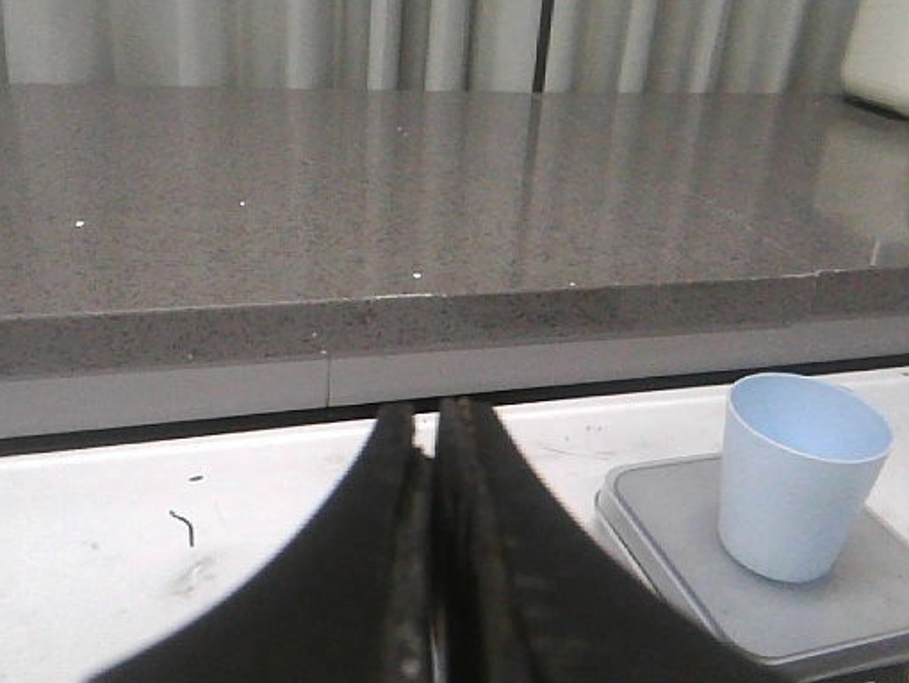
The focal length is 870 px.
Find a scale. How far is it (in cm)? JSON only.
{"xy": [874, 635], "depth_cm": 41.2}
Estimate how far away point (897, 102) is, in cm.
120.0
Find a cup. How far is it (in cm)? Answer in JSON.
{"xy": [790, 501], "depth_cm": 40.9}
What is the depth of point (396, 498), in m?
0.09
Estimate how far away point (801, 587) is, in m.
0.43
